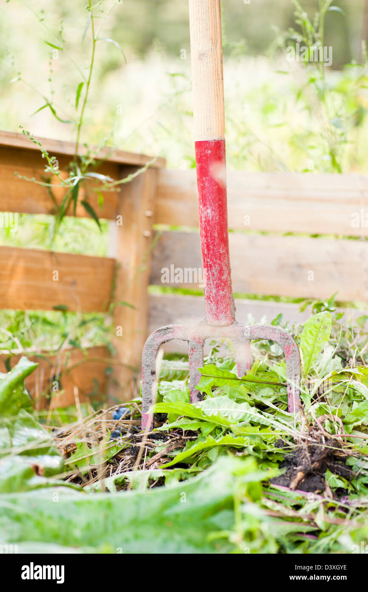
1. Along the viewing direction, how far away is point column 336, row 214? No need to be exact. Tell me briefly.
It's about 146 cm away.
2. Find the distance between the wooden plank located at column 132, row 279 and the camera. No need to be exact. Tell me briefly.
Roughly 152 cm.
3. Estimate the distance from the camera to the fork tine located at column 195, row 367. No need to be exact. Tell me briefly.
About 99 cm.
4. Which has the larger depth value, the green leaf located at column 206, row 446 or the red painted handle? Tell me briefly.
I think the red painted handle.
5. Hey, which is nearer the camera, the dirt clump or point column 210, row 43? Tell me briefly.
Going with the dirt clump.
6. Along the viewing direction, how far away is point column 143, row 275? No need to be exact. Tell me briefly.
It's 154 cm away.
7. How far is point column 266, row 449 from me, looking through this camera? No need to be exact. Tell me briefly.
Somewhere near 82 cm.
